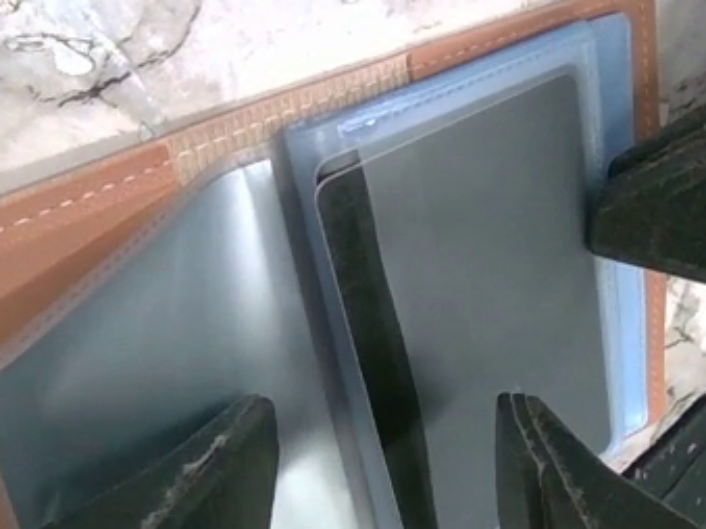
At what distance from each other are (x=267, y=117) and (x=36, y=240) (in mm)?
38

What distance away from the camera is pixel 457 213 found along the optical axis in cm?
15.7

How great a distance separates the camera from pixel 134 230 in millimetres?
132

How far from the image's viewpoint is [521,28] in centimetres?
15.9

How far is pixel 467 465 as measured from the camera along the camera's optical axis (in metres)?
0.18

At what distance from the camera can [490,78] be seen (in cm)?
15.4

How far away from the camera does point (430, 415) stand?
167 mm

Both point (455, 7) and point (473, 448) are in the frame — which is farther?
point (473, 448)

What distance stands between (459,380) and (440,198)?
36 millimetres

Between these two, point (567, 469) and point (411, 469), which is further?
point (411, 469)

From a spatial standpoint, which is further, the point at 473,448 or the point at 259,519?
the point at 473,448

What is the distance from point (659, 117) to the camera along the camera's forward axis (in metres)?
0.19

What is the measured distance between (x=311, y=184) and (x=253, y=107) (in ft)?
0.05

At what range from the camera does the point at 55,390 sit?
0.432 ft

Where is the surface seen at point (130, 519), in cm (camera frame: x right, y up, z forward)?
(-2.2, -2.6, 9.2)

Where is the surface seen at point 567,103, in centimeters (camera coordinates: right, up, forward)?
(4.0, 3.0, 16.4)

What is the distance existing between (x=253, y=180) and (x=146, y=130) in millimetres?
18

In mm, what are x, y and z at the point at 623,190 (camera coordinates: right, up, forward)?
(48, 13, 157)

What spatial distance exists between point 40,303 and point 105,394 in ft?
0.06

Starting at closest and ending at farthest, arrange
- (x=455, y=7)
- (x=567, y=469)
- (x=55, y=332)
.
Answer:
1. (x=567, y=469)
2. (x=55, y=332)
3. (x=455, y=7)

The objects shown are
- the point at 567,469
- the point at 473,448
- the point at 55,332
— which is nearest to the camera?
the point at 567,469

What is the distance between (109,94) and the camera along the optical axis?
0.13 metres
